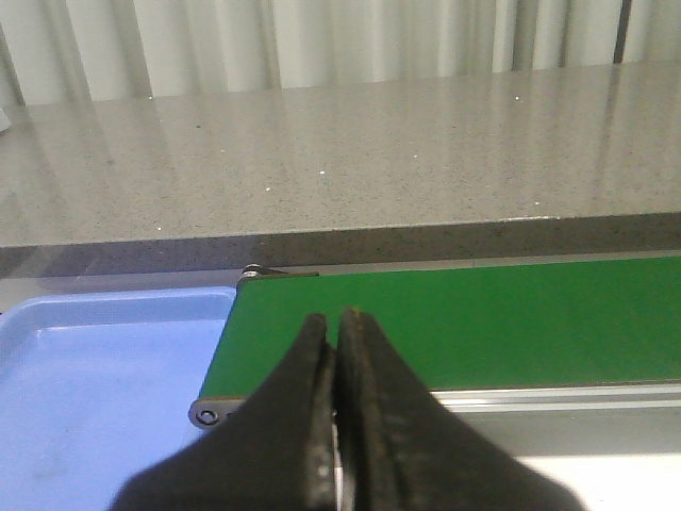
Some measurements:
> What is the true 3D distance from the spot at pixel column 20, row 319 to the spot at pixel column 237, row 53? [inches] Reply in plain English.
The 3D distance between the spot at pixel column 20, row 319 and the spot at pixel column 237, row 53 comes to 27.7 in.
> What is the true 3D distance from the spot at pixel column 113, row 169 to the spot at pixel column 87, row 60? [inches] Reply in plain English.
The 3D distance between the spot at pixel column 113, row 169 and the spot at pixel column 87, row 60 comes to 18.5 in.
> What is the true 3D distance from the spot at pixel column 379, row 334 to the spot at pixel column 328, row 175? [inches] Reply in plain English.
The 3D distance between the spot at pixel column 379, row 334 and the spot at pixel column 328, row 175 comes to 22.3 in.
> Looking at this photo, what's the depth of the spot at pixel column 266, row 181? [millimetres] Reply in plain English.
The z-distance from the camera to the spot at pixel column 266, row 181 is 656 mm.
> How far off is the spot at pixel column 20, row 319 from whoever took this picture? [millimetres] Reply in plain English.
The camera is separated from the spot at pixel column 20, row 319 by 557 mm.
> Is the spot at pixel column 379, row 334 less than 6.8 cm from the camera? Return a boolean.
False
